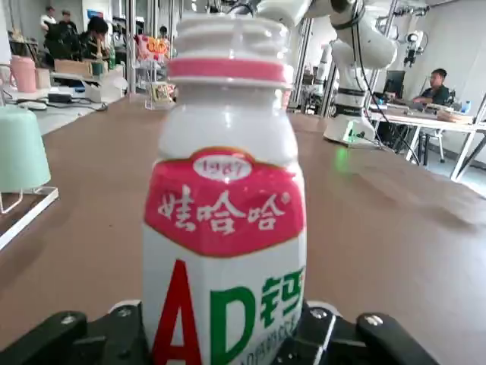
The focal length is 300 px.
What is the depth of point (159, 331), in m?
0.09
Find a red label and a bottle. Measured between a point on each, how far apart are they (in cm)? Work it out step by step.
Red label: pixel (222, 203), depth ≈ 7.8 cm
Bottle: pixel (225, 223), depth ≈ 7.9 cm
Gap across the image ≈ 0.6 cm
Depth gap = 7.9 − 7.8 = 0.1 cm
Total distance = √(gap across the image² + depth gap²) = √(0.6² + 0.1²) = 0.6 cm
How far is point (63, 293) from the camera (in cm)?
30.3
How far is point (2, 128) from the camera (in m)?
0.31
